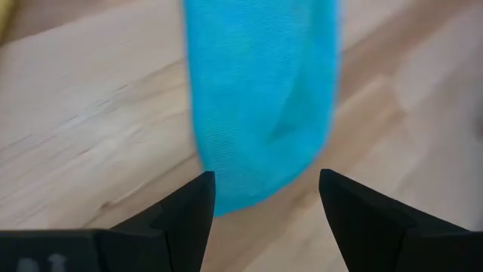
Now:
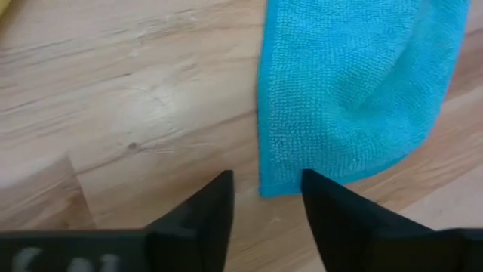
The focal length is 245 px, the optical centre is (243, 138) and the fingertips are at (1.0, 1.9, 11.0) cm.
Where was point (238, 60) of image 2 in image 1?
[173, 115]
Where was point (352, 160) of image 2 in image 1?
[274, 171]
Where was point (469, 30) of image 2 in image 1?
[349, 46]
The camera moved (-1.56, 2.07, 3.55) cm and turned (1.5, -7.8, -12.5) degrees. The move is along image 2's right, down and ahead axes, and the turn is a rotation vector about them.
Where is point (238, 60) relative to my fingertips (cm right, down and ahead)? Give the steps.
In image 1: (173, 115)
Lens distortion: small
Without the rotation = (173, 115) rotated by (-1.5, 7.8, 12.5) degrees = (213, 111)
Shift in y = 111 - 60 = 51 px
Pixels from centre = 111 - 138 = -27 px
Depth = (focal length * move down - pixels from centre * move ahead) / shift = (245 * 2.07 - (-27) * 3.55) / 51 = (507.15 - (-95.85)) / 51 = 603 / 51 = 11.8 cm
Right of the camera = (x - centre x) * depth / focal length = (238 - 243) * 11.8 / 245 = -0.2 cm
Down from the camera = (y - centre y) * depth / focal length = (60 - 138) * 11.8 / 245 = -3.8 cm
Offset = (right, down, depth) - fingertips = (-0.2, -3.8, 11.8) - (1.0, 1.9, 11.0) = (-1.2, -5.7, 0.8) cm
Is that point where the fingertips would close? no
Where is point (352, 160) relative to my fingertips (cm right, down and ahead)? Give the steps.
In image 1: (274, 171)
Lens distortion: small
Without the rotation = (274, 171) rotated by (-1.5, 7.8, 12.5) degrees = (300, 188)
Shift in x = 300 - 352 = -52 px
Pixels from centre = 300 - 243 = 57 px
Depth = (focal length * move right - pixels from centre * move ahead) / shift = (245 * (-1.56) - 57 * 3.55) / (-52) = (-382.2 - 202.35) / (-52) = -584.55 / (-52) = 11.2 cm
Right of the camera = (x - centre x) * depth / focal length = (352 - 243) * 11.2 / 245 = 5.0 cm
Down from the camera = (y - centre y) * depth / focal length = (160 - 138) * 11.2 / 245 = 1.0 cm
Offset = (right, down, depth) - fingertips = (5.0, 1.0, 11.2) - (1.0, 1.9, 11.0) = (4.0, -0.9, 0.2) cm
Is that point where the fingertips would close? maybe
